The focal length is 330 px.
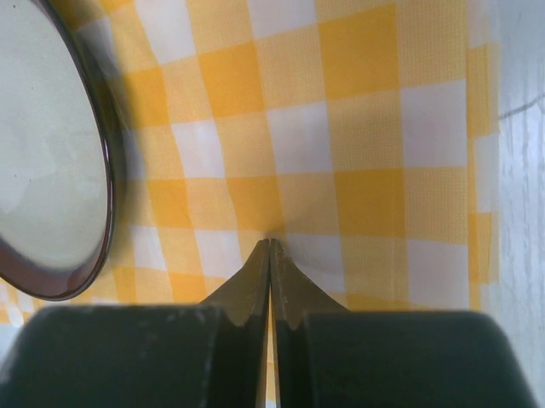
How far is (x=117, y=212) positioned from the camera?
0.599ft

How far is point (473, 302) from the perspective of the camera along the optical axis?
12.0 centimetres

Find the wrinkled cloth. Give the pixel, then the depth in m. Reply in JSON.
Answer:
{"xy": [366, 153], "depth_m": 0.122}

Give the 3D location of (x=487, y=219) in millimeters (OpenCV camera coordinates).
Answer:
(72, 6, 112)

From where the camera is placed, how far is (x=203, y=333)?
1.29 inches

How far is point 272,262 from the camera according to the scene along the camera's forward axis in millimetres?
115

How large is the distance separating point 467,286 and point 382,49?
0.289 feet

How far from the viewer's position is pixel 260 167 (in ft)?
0.462

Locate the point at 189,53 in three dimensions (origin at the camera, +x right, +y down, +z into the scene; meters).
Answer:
(-0.035, -0.062, 0.139)

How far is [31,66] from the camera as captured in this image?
0.576 ft

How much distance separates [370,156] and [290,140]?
1.24 inches

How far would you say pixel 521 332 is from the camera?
118 mm

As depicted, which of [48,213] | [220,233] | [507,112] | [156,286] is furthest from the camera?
[48,213]

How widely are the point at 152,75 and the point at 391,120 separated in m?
0.104

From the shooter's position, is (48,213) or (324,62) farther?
(48,213)

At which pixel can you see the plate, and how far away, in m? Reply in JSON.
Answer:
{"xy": [43, 153], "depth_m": 0.193}

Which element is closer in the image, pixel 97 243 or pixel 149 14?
pixel 149 14

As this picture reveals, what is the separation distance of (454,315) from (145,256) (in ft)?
0.577

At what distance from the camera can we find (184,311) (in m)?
0.034
